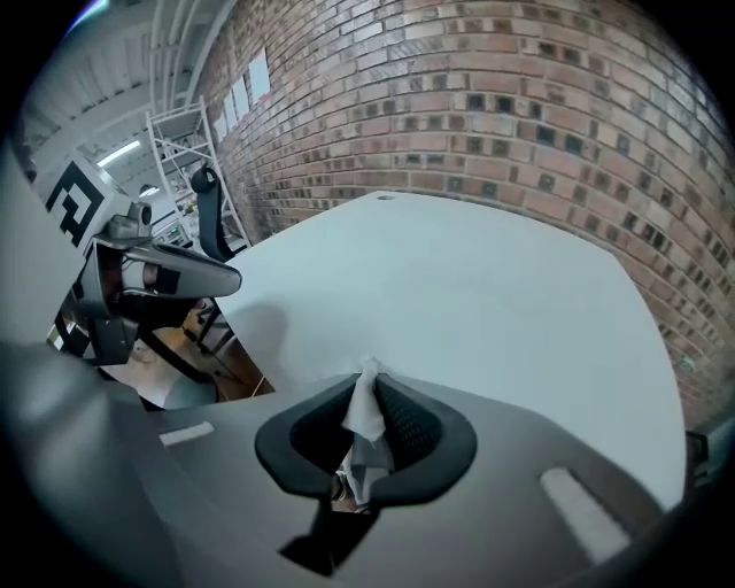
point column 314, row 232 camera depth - 13.3 inches.
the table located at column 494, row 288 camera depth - 7.0 inches.
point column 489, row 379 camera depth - 4.3 inches.
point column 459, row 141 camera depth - 14.2 inches.
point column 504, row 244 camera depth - 10.0 inches.
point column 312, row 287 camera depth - 8.1 inches.
